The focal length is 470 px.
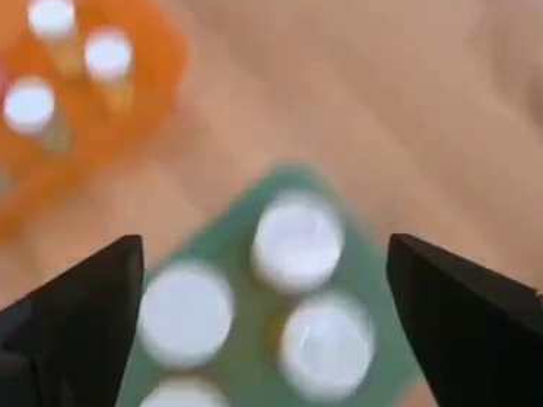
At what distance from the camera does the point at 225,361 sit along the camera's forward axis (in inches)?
11.40

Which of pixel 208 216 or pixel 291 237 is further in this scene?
pixel 208 216

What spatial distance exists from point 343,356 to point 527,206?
197mm

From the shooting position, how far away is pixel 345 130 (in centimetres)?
33.9

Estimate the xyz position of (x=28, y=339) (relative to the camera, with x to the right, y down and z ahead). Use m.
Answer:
(-0.032, 0.018, 0.060)

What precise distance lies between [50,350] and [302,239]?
18.8 centimetres

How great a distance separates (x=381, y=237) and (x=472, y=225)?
6.5 cm

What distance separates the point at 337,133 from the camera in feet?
1.106

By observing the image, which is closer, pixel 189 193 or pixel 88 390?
pixel 88 390

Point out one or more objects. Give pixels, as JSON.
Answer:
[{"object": "teal tray", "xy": [244, 234]}]

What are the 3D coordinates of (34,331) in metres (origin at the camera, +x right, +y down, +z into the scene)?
(-0.032, 0.017, 0.062)

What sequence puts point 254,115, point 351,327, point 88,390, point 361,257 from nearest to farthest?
point 88,390, point 351,327, point 361,257, point 254,115

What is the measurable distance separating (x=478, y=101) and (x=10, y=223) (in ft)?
1.104

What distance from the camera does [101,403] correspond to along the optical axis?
0.082m

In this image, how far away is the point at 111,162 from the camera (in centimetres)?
30.6

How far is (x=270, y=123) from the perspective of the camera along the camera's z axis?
13.02 inches

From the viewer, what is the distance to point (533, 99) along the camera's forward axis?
0.368 meters

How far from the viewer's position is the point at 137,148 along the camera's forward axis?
31.1 centimetres
